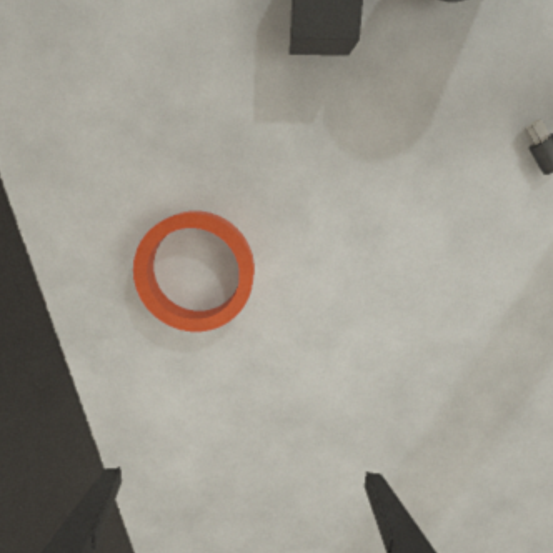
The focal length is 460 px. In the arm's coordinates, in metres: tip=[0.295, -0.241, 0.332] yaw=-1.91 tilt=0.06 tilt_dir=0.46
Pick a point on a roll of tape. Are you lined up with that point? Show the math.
Roll of tape: at (164, 302)
Where the gripper would land: (260, 283)
Error right in the image ≈ -0.082 m
Error up in the image ≈ -0.015 m
Image right, in the arm's axes = (cos(yaw), sin(yaw)) = (cos(-1.91), sin(-1.91)) = (-0.333, -0.943)
Image up, in the arm's axes = (-sin(yaw), cos(yaw)) = (0.943, -0.333)
Move = error right * image right + error up * image up = -0.082 * (-0.333, -0.943) + (-0.015) * (0.943, -0.333) = (0.013, 0.082) m
Target = tip + move = (0.295, -0.241) + (0.013, 0.082) = (0.308, -0.159) m
Length of the move = sqrt(0.013^2 + 0.082^2) = 0.083 m
Lined up (within 0.02 m)? 0.083 >= 0.02, so no
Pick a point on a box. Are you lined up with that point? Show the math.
Box: at (325, 20)
Where the gripper would land: (260, 283)
Error right in the image ≈ 0.038 m
Error up in the image ≈ 0.188 m
Image right, in the arm's axes = (cos(yaw), sin(yaw)) = (cos(-1.91), sin(-1.91)) = (-0.333, -0.943)
Image up, in the arm's axes = (-sin(yaw), cos(yaw)) = (0.943, -0.333)
Move = error right * image right + error up * image up = 0.038 * (-0.333, -0.943) + 0.188 * (0.943, -0.333) = (0.165, -0.098) m
Target = tip + move = (0.295, -0.241) + (0.165, -0.098) = (0.460, -0.339) m
Length of the move = sqrt(0.165^2 + (-0.098)^2) = 0.192 m
Lined up (within 0.02 m)? 0.192 >= 0.02, so no
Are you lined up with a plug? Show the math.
Plug: at (545, 147)
Where the gripper would land: (260, 283)
Error right in the image ≈ 0.211 m
Error up in the image ≈ 0.116 m
Image right, in the arm's axes = (cos(yaw), sin(yaw)) = (cos(-1.91), sin(-1.91)) = (-0.333, -0.943)
Image up, in the arm's axes = (-sin(yaw), cos(yaw)) = (0.943, -0.333)
Move = error right * image right + error up * image up = 0.211 * (-0.333, -0.943) + 0.116 * (0.943, -0.333) = (0.039, -0.238) m
Target = tip + move = (0.295, -0.241) + (0.039, -0.238) = (0.334, -0.479) m
Length of the move = sqrt(0.039^2 + (-0.238)^2) = 0.241 m
Lined up (within 0.02 m)? 0.241 >= 0.02, so no
